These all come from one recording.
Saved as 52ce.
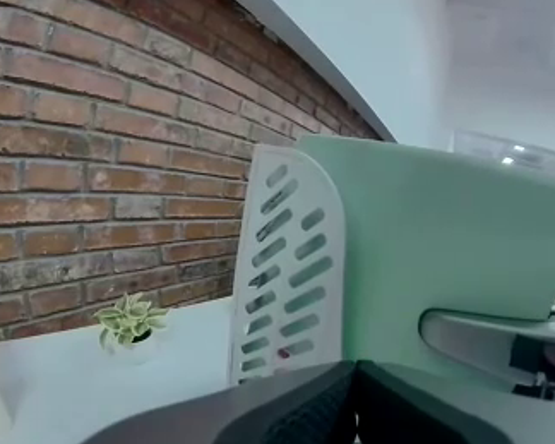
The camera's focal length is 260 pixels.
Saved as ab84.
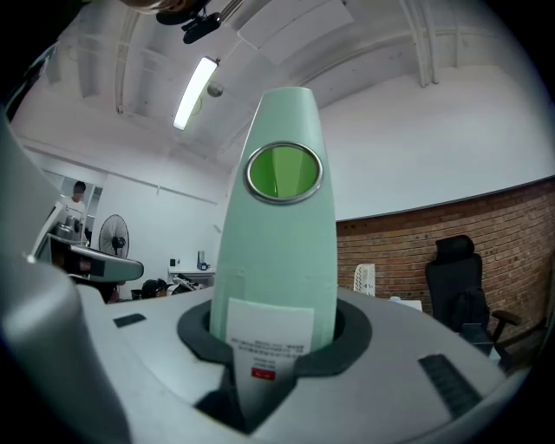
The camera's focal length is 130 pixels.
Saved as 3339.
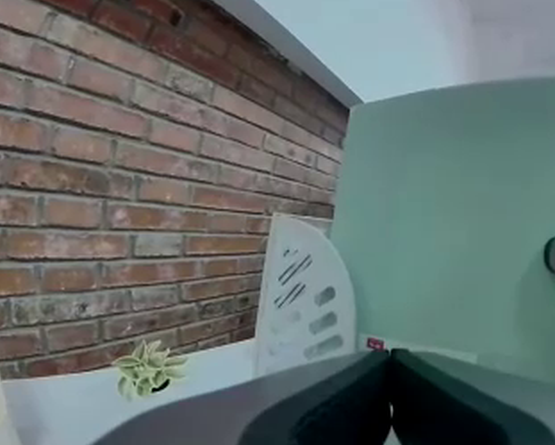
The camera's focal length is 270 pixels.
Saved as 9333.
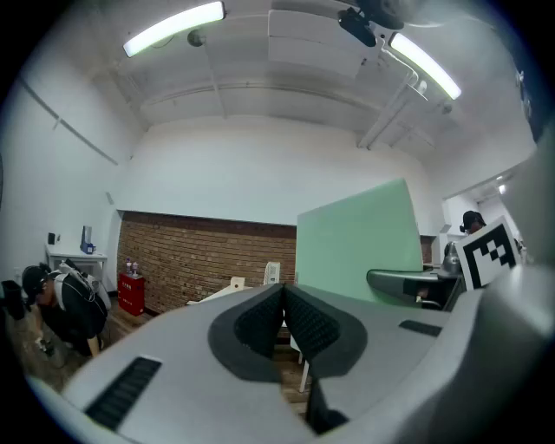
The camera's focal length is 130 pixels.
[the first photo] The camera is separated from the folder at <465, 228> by 5.2 inches.
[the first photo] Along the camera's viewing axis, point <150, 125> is 21.7 inches out.
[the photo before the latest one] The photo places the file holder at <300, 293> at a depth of 8.6 inches.
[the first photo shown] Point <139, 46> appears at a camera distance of 18.6 inches.
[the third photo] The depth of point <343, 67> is 27.8 inches.
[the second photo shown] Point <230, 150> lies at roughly 96.7 inches from the camera.
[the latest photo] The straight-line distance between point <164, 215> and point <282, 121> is 85.5 inches.
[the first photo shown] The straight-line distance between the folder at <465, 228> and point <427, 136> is 105.8 inches.
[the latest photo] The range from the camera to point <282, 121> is 66.8 inches.
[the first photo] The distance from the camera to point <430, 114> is 84.4 inches.
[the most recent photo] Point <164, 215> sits 56.0 inches from the camera.
